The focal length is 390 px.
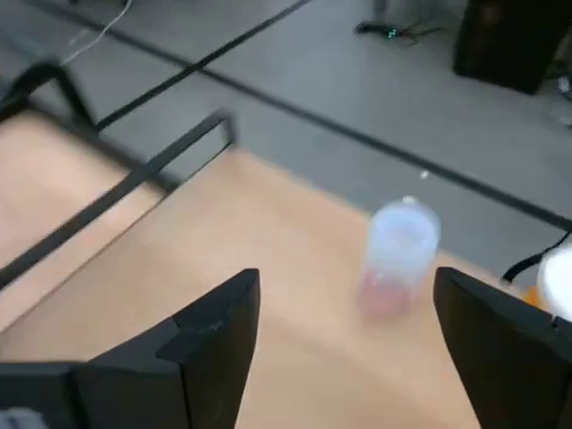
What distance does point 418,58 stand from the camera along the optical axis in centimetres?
220.1

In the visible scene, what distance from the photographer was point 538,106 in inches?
74.16

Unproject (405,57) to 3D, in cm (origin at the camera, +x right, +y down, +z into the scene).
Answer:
(70.1, -91.5, 221.6)

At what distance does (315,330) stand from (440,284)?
0.119m

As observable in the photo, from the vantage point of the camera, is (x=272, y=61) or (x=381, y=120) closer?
(x=381, y=120)

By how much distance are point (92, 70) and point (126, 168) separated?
210.8 centimetres

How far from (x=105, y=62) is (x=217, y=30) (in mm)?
706

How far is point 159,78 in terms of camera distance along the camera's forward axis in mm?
2173

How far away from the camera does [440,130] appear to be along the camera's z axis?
1.801m

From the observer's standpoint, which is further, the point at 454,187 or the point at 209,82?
the point at 209,82

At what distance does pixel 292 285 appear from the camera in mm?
226

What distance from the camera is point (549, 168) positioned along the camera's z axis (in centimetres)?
161.7

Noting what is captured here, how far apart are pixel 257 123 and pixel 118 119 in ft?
2.274

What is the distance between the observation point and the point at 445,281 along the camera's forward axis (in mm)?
97

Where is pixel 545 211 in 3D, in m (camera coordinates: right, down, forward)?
(1.034, -0.012, 1.470)

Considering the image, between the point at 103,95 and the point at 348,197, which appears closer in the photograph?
the point at 348,197

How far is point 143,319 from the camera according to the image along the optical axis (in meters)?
0.217
